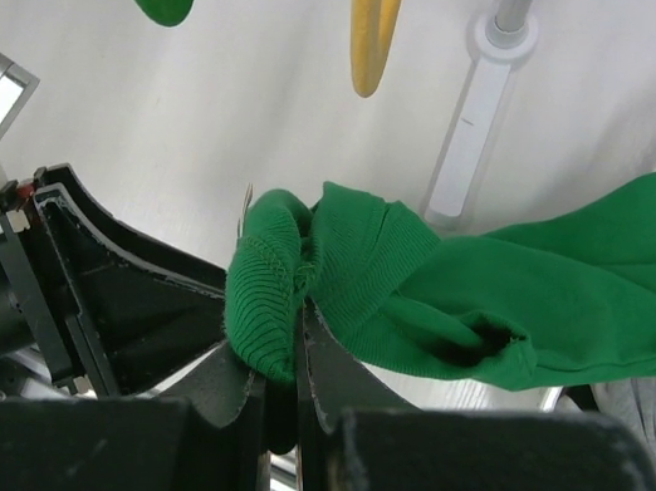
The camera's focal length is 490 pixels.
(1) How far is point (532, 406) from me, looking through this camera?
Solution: 17.5 inches
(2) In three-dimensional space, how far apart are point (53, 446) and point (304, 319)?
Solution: 3.5 inches
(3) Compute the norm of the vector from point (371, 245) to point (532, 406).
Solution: 13.6 inches
